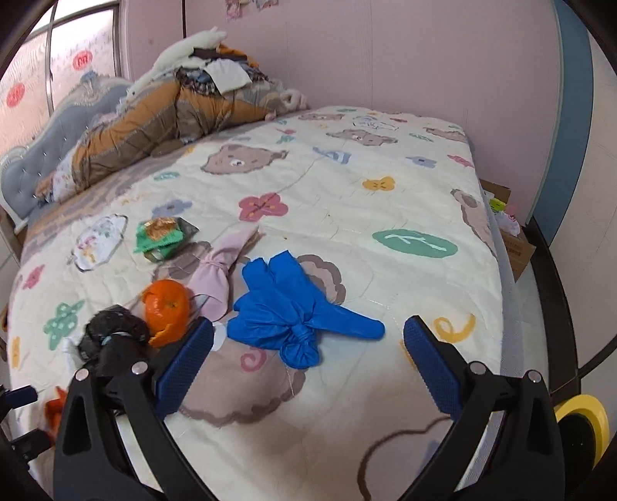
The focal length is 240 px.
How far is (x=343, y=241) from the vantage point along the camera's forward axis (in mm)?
277

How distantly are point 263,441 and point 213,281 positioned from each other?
153 mm

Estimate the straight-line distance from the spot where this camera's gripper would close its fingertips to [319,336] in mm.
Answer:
63

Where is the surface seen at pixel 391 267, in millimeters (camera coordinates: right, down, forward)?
(85, 18, 237)

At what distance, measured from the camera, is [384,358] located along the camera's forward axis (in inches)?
6.38

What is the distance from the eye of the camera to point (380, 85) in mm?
1138

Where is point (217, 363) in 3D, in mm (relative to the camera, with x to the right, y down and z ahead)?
(-76, 92, 167)

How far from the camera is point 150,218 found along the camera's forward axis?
352 millimetres

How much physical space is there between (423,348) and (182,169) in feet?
2.212

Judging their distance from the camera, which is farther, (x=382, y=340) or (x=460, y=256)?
(x=460, y=256)

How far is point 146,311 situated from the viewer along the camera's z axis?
17.0 centimetres

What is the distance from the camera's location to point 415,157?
51.8 centimetres

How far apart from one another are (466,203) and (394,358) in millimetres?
327

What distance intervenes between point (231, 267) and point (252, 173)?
0.936 ft

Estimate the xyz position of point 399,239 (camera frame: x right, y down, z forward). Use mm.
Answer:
(108, -13, 273)

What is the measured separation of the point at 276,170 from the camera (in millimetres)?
475

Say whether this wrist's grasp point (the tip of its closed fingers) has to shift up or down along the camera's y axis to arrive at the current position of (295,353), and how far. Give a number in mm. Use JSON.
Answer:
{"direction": "down", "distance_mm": 38}

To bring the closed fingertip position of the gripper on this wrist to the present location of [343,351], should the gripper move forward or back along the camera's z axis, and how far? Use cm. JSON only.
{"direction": "forward", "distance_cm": 4.2}

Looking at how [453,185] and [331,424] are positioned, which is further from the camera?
[453,185]

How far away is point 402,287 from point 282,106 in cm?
139.8

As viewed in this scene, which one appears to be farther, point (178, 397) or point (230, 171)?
point (230, 171)

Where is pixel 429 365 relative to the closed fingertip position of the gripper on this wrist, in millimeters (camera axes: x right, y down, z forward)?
(47, 10, -50)

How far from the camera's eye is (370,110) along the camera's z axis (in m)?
1.180

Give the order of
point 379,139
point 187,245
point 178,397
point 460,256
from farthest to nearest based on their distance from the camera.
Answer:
point 379,139, point 187,245, point 460,256, point 178,397

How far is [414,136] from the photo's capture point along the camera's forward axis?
0.721 m

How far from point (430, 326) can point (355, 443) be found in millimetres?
116

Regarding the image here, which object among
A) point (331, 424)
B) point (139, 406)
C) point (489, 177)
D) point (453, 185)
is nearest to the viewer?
point (139, 406)
